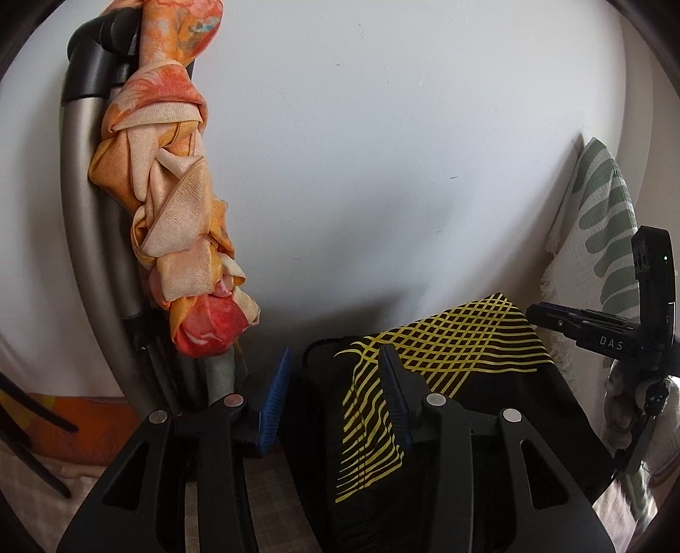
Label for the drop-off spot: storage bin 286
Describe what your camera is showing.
My open gripper is over a black item with a yellow line pattern, next to a knotted colorful scarf hanging against a pale wall, while a gloved hand holds another black gripper device on the right.
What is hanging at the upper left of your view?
It is a knotted scarf-like cloth in orange, red and cream.
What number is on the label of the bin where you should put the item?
Bin 286
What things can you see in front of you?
I can see a knotted orange scarf on a metal tube frame, a black item with yellow lines, a green and white cloth, and another gripper held by a gloved hand.
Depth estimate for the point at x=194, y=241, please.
83 mm.
